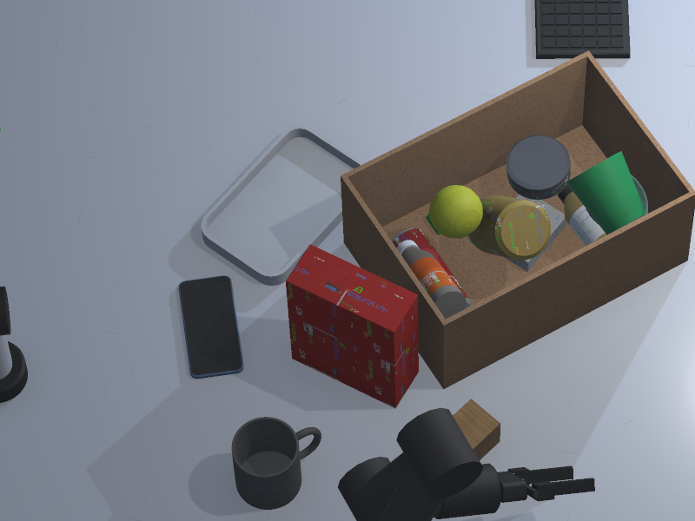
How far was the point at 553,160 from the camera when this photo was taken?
13.826 feet

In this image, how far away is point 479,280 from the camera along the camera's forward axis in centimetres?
422.2

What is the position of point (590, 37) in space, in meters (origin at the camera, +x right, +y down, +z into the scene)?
(0.337, -0.309, 4.399)

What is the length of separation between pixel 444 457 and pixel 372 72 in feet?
3.003

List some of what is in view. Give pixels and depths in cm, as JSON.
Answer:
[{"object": "cup", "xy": [608, 193], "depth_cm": 409.0}, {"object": "mug", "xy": [269, 461], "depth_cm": 409.1}]

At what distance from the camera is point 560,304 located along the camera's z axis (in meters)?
4.130

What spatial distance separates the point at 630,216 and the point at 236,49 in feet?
2.160

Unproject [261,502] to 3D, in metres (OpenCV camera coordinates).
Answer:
(-0.109, 0.308, 4.043)

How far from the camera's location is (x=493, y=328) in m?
4.080

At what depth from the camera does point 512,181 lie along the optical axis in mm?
4216

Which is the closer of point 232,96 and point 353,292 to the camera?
point 353,292

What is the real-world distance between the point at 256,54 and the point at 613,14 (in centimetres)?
50.0

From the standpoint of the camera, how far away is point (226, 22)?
14.592 feet

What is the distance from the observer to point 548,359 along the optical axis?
13.653 feet

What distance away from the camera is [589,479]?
3886 mm

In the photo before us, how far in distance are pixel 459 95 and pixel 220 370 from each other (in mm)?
538

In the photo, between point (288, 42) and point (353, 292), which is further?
point (288, 42)
